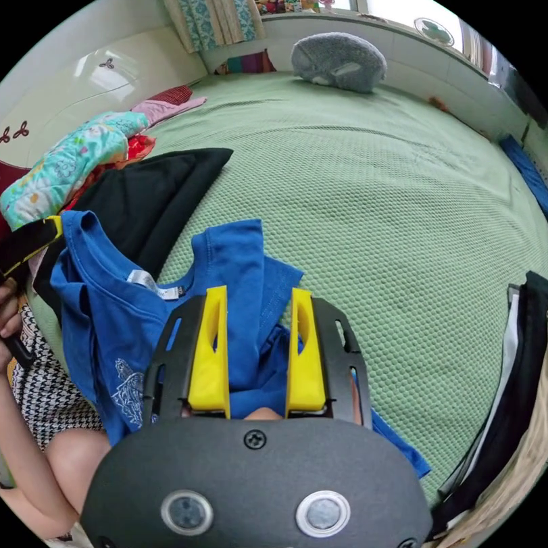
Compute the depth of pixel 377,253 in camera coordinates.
8 in

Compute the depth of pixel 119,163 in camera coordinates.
15 in

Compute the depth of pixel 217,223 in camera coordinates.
9 in

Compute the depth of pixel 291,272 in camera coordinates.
8 in

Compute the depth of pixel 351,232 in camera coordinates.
9 in

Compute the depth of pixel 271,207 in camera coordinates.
10 in

